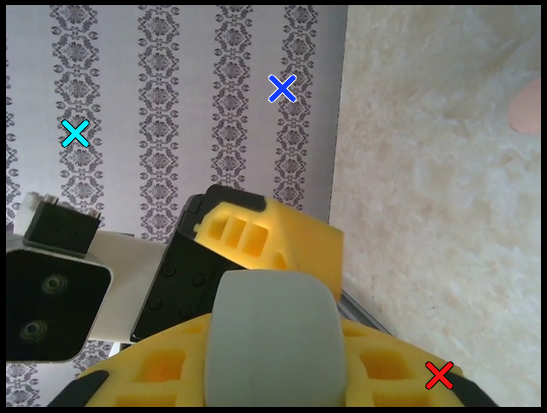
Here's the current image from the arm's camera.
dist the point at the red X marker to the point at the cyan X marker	67.4 cm
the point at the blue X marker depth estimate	67.2 cm
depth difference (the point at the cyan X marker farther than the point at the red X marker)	52.5 cm
